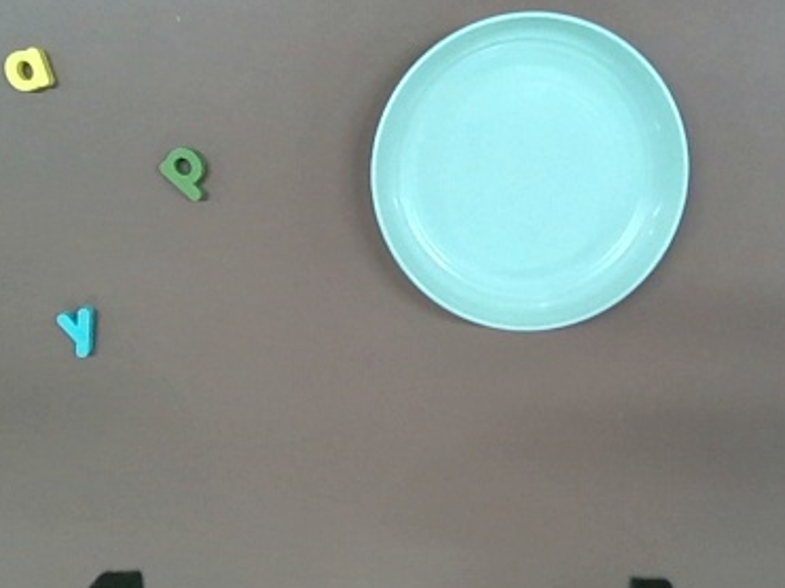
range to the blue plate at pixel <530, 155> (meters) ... 0.53
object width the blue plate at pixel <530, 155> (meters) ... 0.20
